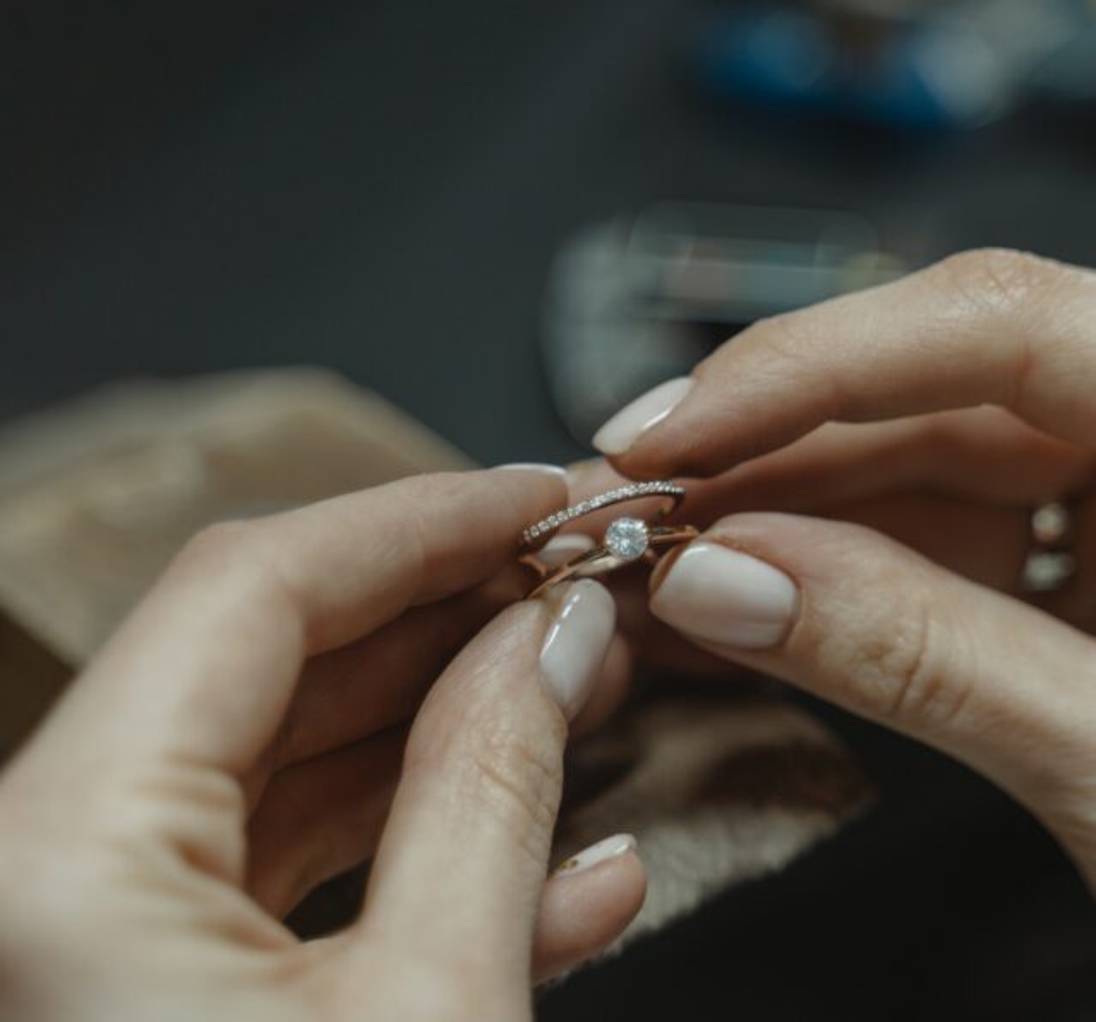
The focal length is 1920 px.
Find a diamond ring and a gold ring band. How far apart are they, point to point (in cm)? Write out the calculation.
Diamond ring: pixel (614, 537), depth ≈ 20.6 cm
Gold ring band: pixel (609, 558), depth ≈ 20.9 cm
Offset in the image plane ≈ 0.2 cm
Depth offset = 20.9 - 20.6 = 0.3 cm
Straight-line distance = √(offset in the image plane² + depth offset²) = √(0.2² + 0.3²) = 0.4 cm
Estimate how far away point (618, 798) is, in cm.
23.5
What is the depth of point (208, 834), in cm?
16.9
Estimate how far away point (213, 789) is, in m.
0.170
